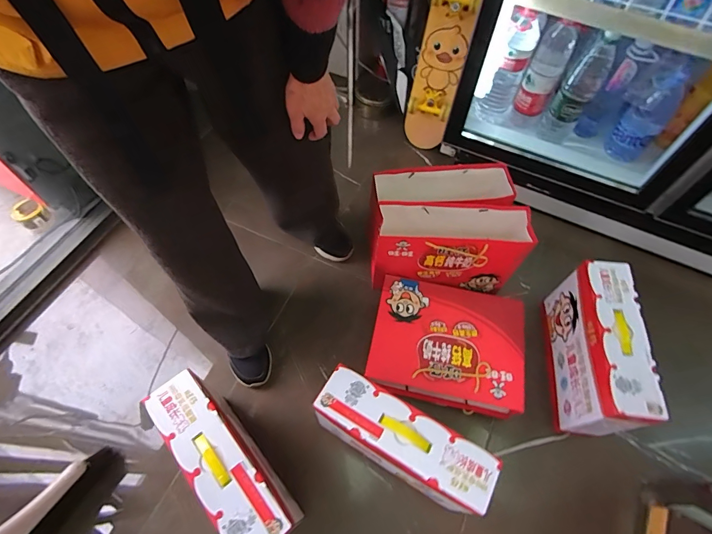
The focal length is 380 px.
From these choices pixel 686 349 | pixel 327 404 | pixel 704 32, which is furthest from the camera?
pixel 686 349

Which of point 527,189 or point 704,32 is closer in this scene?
point 704,32

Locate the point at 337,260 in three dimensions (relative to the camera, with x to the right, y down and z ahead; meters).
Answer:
(-0.054, -0.018, 1.112)

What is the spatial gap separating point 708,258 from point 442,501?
0.960 metres

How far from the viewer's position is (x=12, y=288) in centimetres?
99.7

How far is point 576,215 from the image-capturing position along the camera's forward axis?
1.135 metres

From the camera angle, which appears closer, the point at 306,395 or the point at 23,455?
the point at 306,395

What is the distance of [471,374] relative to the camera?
2.791ft

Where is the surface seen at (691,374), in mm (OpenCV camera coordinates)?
(899, 289, 1023)

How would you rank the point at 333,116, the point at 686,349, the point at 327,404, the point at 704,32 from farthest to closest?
the point at 686,349, the point at 704,32, the point at 327,404, the point at 333,116

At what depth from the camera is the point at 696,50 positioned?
791mm

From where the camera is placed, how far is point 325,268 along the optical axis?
110.5 cm

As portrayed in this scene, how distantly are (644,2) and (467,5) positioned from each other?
0.393 metres

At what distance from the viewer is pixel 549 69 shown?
3.356ft

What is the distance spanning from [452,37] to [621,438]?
1.112 metres

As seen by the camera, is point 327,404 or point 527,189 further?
point 527,189

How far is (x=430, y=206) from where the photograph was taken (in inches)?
35.33

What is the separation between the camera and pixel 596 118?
3.704 ft

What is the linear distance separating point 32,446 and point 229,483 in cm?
94.5

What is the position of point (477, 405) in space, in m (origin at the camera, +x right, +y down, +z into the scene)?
(0.282, 0.321, 0.886)

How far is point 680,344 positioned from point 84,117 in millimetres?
1403

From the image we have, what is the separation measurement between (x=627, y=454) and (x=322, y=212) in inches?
36.63

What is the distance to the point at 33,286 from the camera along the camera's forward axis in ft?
3.339
